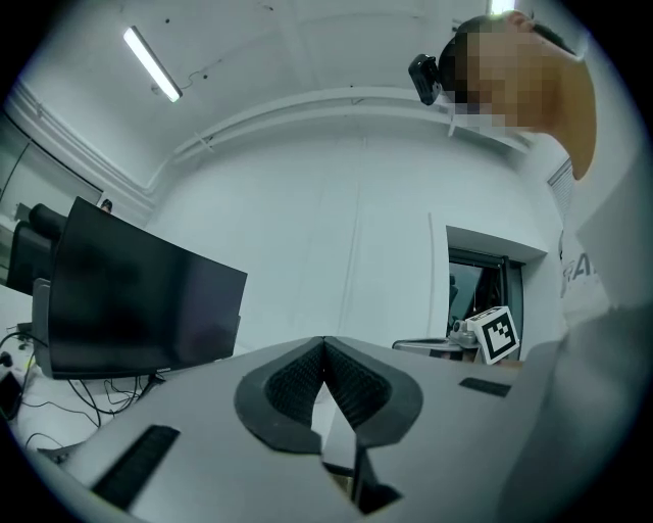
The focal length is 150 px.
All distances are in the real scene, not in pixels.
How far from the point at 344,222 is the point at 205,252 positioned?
134.4cm

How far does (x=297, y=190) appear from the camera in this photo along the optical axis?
48.61 inches

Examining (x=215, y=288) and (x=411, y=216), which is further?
(x=411, y=216)

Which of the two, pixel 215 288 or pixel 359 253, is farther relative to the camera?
pixel 359 253

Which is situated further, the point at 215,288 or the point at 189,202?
the point at 189,202

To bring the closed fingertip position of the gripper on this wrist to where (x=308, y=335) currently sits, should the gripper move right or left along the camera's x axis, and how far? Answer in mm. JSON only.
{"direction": "left", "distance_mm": 106}

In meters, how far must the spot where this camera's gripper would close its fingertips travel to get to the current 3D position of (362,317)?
0.793

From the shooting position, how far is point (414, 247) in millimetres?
876

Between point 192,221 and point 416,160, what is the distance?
8.189 feet

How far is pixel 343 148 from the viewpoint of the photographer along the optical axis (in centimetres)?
129.7

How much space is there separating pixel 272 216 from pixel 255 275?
0.502 m

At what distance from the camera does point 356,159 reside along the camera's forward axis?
1.212 metres

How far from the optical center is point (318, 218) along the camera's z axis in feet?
3.590

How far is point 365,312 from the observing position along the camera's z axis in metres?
0.836

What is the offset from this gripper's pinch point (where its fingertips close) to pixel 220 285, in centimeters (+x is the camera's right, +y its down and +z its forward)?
(-38.5, 3.3, 38.4)

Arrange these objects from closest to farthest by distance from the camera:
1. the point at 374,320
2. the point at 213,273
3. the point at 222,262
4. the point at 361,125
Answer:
the point at 213,273
the point at 374,320
the point at 222,262
the point at 361,125

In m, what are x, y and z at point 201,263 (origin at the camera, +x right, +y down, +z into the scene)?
(-0.387, 0.005, 0.408)

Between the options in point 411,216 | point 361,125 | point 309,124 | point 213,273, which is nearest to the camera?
point 213,273

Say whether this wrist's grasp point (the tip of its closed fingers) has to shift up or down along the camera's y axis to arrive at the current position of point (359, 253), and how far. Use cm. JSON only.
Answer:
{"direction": "up", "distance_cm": 10.2}

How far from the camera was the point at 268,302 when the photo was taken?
3.252 ft

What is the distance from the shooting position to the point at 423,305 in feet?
2.509

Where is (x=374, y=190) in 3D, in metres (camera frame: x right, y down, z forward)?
(0.374, -0.534, 1.068)

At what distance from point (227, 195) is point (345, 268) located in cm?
154.6

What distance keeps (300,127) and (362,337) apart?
2389mm

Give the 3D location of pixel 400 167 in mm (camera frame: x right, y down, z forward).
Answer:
(629, -790, 1094)

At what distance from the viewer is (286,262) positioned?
1050mm

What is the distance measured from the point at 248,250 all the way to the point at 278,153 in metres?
1.192
